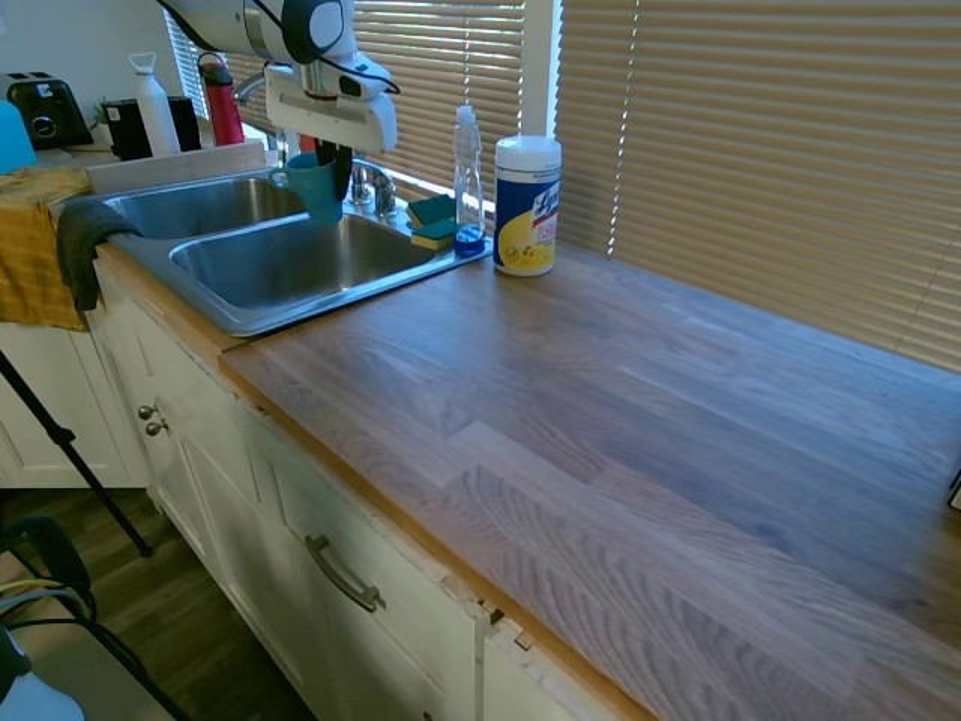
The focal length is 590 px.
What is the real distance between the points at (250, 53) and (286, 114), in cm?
16.5
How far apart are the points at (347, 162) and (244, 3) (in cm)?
26.8
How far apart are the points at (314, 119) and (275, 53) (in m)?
0.166
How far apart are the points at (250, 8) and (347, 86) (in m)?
0.151
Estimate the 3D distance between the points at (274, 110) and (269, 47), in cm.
20.1
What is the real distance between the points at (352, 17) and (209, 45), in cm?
17.7
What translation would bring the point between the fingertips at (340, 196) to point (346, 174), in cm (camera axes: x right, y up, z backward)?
1.7, 2.3, 3.1
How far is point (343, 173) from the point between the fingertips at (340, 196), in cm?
5.0
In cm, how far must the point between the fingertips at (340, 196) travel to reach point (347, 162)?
6.2
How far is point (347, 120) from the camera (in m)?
0.819
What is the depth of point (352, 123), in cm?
81.9
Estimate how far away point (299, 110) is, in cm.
84.0
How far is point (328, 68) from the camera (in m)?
0.758
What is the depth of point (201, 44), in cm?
69.8
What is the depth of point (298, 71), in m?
0.775
